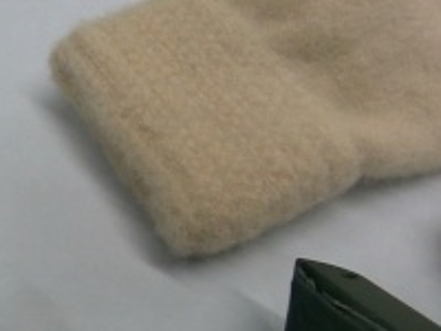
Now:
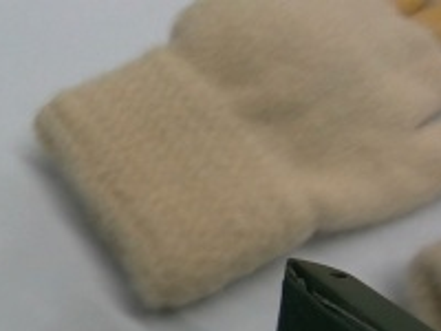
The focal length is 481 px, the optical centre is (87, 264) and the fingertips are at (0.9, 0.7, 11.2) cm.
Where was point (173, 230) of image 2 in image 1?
[206, 168]
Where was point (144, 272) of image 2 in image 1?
[173, 212]
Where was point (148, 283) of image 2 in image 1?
[177, 225]
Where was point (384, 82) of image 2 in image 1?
[435, 22]
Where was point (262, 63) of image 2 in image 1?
out of view
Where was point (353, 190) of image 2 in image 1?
[403, 134]
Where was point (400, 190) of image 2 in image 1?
out of view
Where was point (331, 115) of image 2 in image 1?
[379, 54]
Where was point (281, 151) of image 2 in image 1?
[323, 90]
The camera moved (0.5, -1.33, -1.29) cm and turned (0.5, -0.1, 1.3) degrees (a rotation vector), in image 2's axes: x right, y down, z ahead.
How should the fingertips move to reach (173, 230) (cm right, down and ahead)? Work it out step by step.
Same point in image 1: (206, 168)
Lens distortion: small
Without the rotation = (206, 168) rotated by (-0.5, 0.1, -1.3) degrees = (205, 170)
Parallax in y = 170 - 230 = -60 px
Pixels from centre = 170 - 264 = -94 px
Depth = (focal length · move down - pixels from centre · move ahead) / parallax = (481 · (-1.33) - (-94) · (-1.29)) / (-60) = (-639.73 - 121.26) / (-60) = -760.99 / (-60) = 12.7 cm
Right of the camera = (x - centre x) · depth / focal length = (173 - 87) · 12.7 / 481 = 2.3 cm
Down from the camera = (y - centre y) · depth / focal length = (230 - 264) · 12.7 / 481 = -0.9 cm
From the fingertips = (right, down, depth) - fingertips = (2.3, -0.9, 12.7) - (0.9, 0.7, 11.2) = (1.4, -1.6, 1.5) cm
Between the fingers? no
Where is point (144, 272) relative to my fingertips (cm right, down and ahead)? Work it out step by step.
Same point in image 1: (173, 212)
Lens distortion: small
Without the rotation = (173, 212) rotated by (-0.5, 0.1, -1.3) degrees = (173, 214)
Parallax in y = 214 - 272 = -58 px
Pixels from centre = 214 - 264 = -50 px
Depth = (focal length · move down - pixels from centre · move ahead) / parallax = (481 · (-1.33) - (-50) · (-1.29)) / (-58) = (-639.73 - 64.5) / (-58) = -704.23 / (-58) = 12.1 cm
Right of the camera = (x - centre x) · depth / focal length = (144 - 87) · 12.1 / 481 = 1.4 cm
Down from the camera = (y - centre y) · depth / focal length = (272 - 264) · 12.1 / 481 = 0.2 cm
From the fingertips = (right, down, depth) - fingertips = (1.4, 0.2, 12.1) - (0.9, 0.7, 11.2) = (0.5, -0.5, 0.9) cm
Between the fingers? maybe
